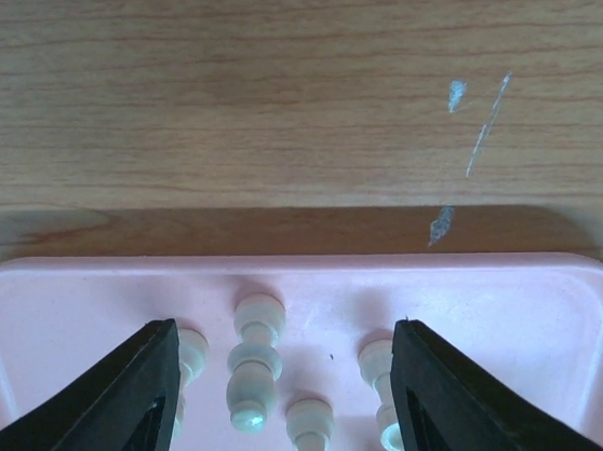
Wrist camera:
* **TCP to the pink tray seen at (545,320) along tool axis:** 3 centimetres
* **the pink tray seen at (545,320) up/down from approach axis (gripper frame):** down by 2 centimetres
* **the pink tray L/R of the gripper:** right
